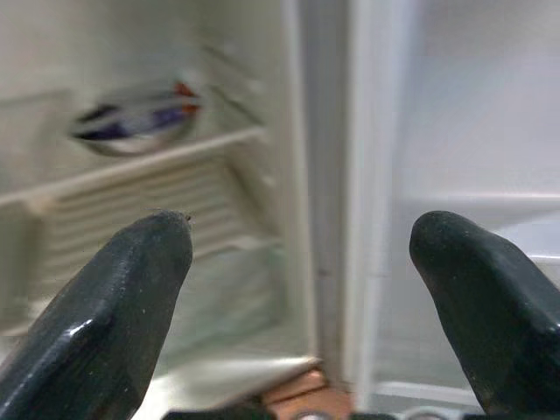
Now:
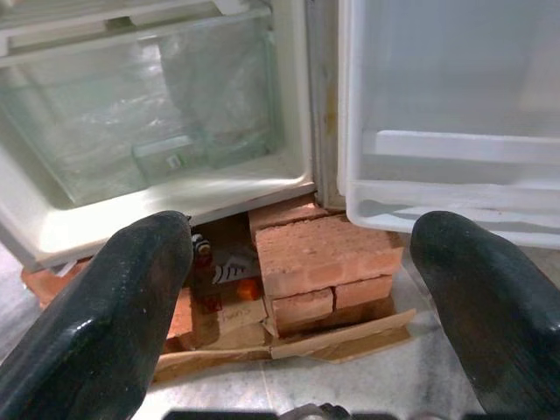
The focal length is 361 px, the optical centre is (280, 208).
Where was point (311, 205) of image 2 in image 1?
[318, 375]
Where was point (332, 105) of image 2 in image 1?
[340, 330]
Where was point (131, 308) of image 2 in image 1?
on the gripper
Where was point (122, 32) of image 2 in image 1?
hidden
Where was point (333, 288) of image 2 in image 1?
out of view
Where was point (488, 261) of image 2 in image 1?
on the gripper
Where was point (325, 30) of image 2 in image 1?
[336, 292]
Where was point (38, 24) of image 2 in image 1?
hidden
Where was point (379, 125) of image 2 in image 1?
[388, 378]
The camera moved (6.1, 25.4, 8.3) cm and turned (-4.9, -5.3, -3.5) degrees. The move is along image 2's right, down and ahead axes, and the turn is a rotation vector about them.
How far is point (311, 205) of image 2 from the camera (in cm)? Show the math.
Same point in image 1: (318, 375)
Lens distortion: small
Without the rotation = (318, 375) rotated by (4.9, 5.3, 3.5) degrees = (341, 344)
Parallax in y = 344 − 205 = 139 px
Pixels from centre = 344 − 208 = 136 px
Depth = (focal length × move down − pixels from centre × move ahead) ÷ parallax = (361 × 25.4 − 136 × 8.3) ÷ 139 = (9169.4 − 1128.8) ÷ 139 = 8040.6 ÷ 139 = 57.8 cm
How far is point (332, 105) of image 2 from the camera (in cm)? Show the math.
Same point in image 1: (340, 330)
Lens distortion: small
Without the rotation = (340, 330) rotated by (4.9, 5.3, 3.5) degrees = (366, 303)
Parallax in y = 303 − 105 = 198 px
Pixels from centre = 303 − 208 = 95 px
Depth = (focal length × move down − pixels from centre × move ahead) ÷ parallax = (361 × 25.4 − 95 × 8.3) ÷ 198 = (9169.4 − 788.5) ÷ 198 = 8380.9 ÷ 198 = 42.3 cm
